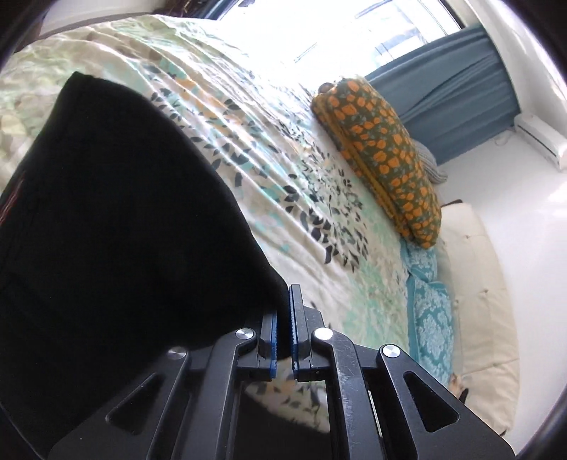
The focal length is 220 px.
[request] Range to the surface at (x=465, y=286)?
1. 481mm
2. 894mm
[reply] 2.
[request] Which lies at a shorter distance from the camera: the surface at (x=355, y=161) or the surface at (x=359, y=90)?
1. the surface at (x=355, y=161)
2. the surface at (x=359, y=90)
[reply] 2.
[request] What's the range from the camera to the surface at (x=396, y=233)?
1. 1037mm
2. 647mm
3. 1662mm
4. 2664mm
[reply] 1.
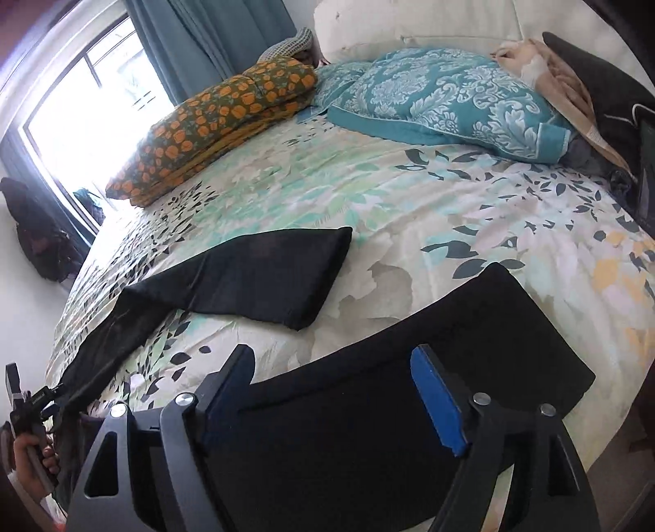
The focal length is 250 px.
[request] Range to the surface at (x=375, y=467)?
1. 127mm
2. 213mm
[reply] 1.
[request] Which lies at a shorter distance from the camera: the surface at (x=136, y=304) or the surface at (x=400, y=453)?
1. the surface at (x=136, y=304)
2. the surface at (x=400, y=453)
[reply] 2.
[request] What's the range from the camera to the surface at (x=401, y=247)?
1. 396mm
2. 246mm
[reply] 2.
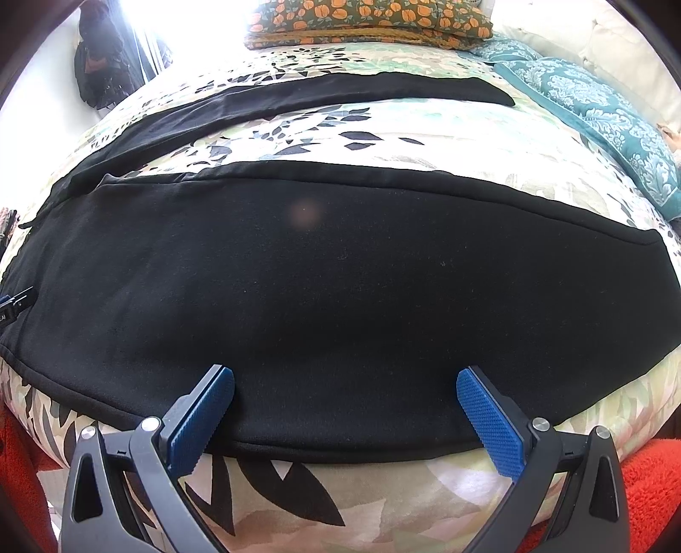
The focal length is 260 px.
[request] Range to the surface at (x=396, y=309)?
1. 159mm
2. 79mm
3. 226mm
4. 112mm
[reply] 4.
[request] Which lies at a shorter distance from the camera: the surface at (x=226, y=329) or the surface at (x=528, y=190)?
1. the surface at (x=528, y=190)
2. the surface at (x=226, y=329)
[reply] 2.
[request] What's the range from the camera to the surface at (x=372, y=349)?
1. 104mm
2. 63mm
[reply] 1.
